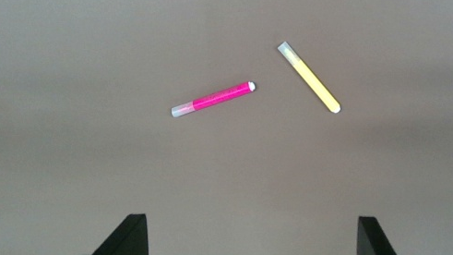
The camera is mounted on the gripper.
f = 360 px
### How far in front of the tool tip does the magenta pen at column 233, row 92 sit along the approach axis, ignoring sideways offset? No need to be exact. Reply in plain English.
Approx. 38 cm.

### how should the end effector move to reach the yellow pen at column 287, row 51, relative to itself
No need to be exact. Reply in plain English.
The move is 3 cm to the right, 8 cm up and 37 cm forward.

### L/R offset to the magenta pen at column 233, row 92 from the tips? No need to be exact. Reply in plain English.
6 cm to the left.

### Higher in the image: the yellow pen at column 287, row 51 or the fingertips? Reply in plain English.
In the image, the yellow pen at column 287, row 51 appears higher than the fingertips.

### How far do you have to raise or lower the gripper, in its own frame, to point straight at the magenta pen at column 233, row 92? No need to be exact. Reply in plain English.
2 cm up in the wrist view.

